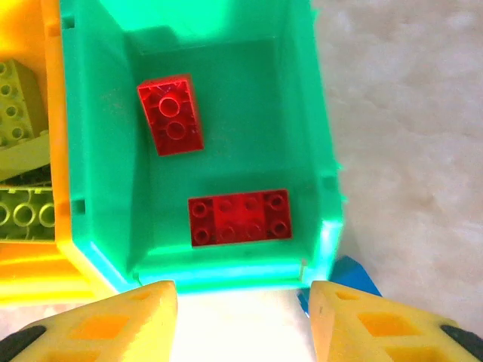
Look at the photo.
A gripper sweeps horizontally across the image from the right edge to the left edge. Which does it pass first, the studs-up blue brick at [349, 274] or the red lego at [168, 101]?
a: the red lego b: the studs-up blue brick
Answer: b
After giving the photo a quarter turn to the right, is the gripper below or above the studs-up blue brick at [349, 274]?
a: above b: below
Answer: a
